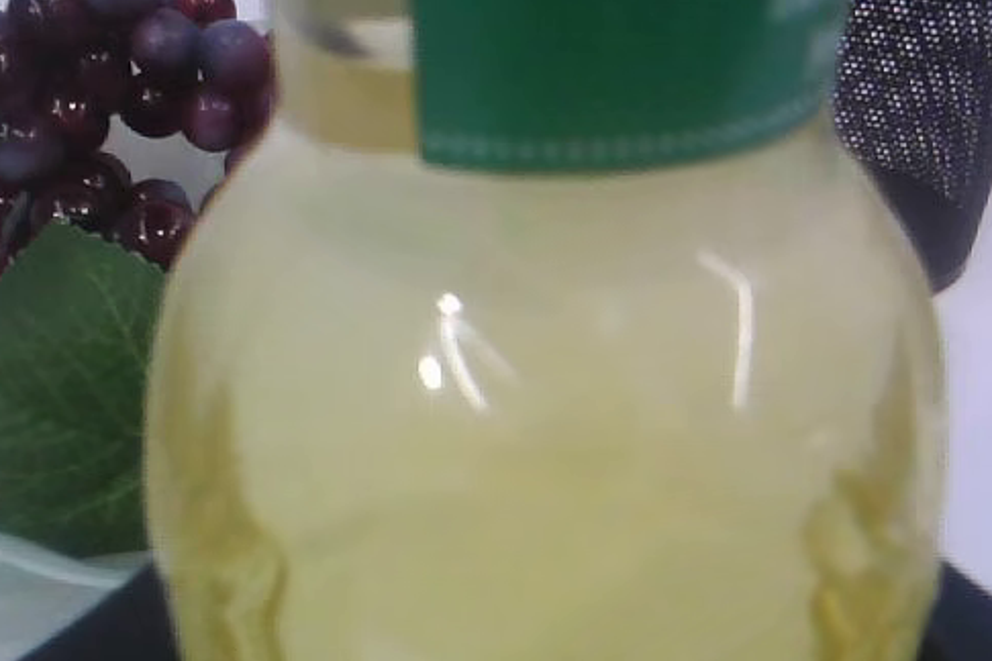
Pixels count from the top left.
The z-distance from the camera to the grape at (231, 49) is 25 cm.
